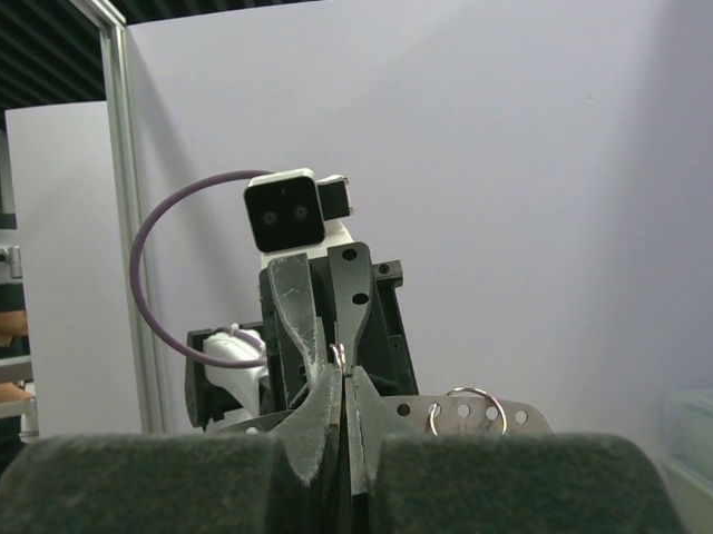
**How far away does pixel (x=308, y=356) sit from the point where this was shot? A rough figure will do.**
approx. 19 centimetres

**Estimate how far from the lens pixel (x=352, y=119) is. A rough figure will do.**
approx. 79 centimetres

**If I'm looking through this camera, how far away is pixel (x=661, y=58)? A rough figure will do.**
approx. 77 centimetres

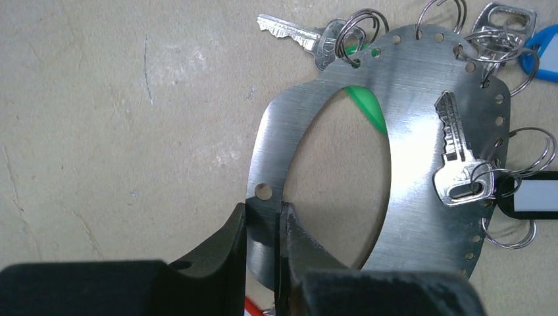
**How far away does pixel (x=541, y=247) sit from the point where this was shot? A rough figure will do.**
approx. 14 centimetres

**Estimate how far from the lens pixel (x=132, y=218) is. A rough figure will do.**
approx. 17 centimetres

**If I'm looking through this camera, how far away is pixel (x=455, y=78)? A rough figure will do.**
approx. 12 centimetres

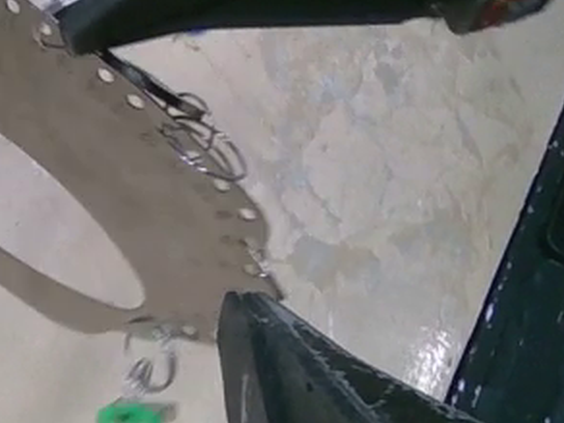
**How far away does pixel (x=350, y=80) sit from the point where this was shot? A rough figure will do.**
approx. 50 centimetres

**Estimate how far from the lens pixel (x=66, y=215) is. A rough figure will do.**
approx. 42 centimetres

**If I'm looking through this camera, how far away is pixel (x=292, y=41)? A rough figure will do.**
approx. 50 centimetres

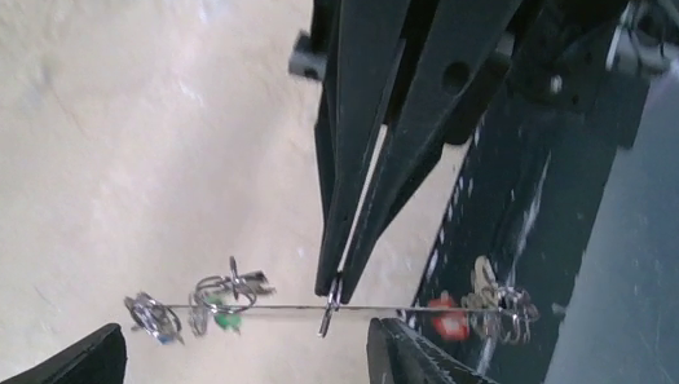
**How far away does pixel (x=644, y=193) sit from the point where this was shot? A rough figure will do.**
approx. 47 centimetres

**Estimate how far from the lens pixel (x=538, y=57) is. A rough figure will do.**
approx. 49 centimetres

**If I'm looking through this camera, how far away is pixel (x=501, y=69)? A rough figure will do.**
approx. 20 centimetres

